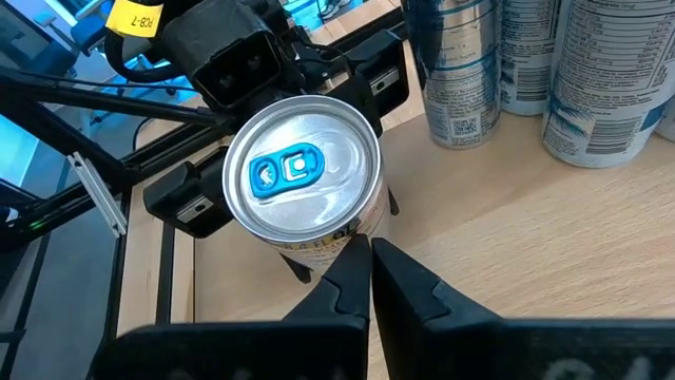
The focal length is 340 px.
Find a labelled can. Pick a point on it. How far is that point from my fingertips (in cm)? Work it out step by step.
Where the fingertips would meet: at (377, 248), depth ≈ 10.9 cm
Labelled can: at (306, 189), depth ≈ 13.0 cm
Ahead = object depth - fingertip depth = 13.0 - 10.9 = 2.1 cm
Right of the fingertips ≈ -2.5 cm
Down from the fingertips ≈ -1.9 cm
Total distance = √(ahead² + right² + down²) = √(2.1² + (-2.5)² + (-1.9)²) = 3.8 cm
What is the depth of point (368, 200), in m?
0.121
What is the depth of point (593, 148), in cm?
19.5
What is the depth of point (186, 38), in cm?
16.8
